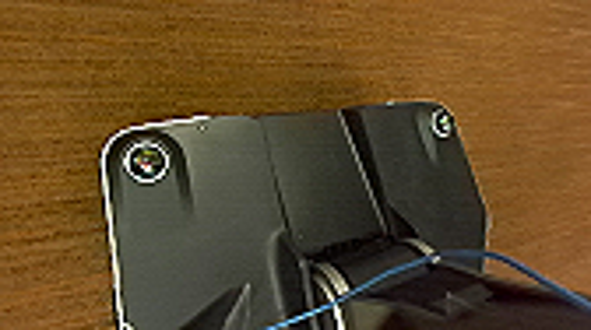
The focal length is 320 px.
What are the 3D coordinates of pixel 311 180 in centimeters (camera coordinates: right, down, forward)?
(2.8, 2.7, 54.7)

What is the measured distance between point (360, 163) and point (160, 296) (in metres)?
0.386

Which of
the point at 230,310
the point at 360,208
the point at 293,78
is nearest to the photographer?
the point at 230,310

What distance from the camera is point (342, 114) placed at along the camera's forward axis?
635 millimetres

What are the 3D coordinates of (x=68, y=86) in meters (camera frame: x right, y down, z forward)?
(-0.414, -0.145, 0.583)

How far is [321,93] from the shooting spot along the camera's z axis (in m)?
0.694

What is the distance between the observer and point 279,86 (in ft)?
2.282

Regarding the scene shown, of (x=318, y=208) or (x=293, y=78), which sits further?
(x=293, y=78)

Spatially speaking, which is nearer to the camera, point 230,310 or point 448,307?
point 230,310

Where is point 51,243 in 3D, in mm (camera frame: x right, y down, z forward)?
(-464, 151, 606)

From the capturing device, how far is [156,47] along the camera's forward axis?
73.3 cm

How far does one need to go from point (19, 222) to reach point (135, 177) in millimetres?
337

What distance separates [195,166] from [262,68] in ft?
1.182

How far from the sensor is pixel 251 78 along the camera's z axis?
711 millimetres

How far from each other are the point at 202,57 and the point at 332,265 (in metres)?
0.550

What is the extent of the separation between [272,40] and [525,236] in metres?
0.935

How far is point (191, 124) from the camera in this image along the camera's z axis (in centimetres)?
46.7

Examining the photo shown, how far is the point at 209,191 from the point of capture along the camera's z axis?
17.85 inches

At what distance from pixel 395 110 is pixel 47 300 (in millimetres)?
750

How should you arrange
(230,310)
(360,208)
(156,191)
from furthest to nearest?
(360,208) > (156,191) > (230,310)

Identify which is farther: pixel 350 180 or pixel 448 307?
pixel 350 180

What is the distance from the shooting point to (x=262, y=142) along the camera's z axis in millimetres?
501

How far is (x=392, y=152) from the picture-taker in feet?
1.913
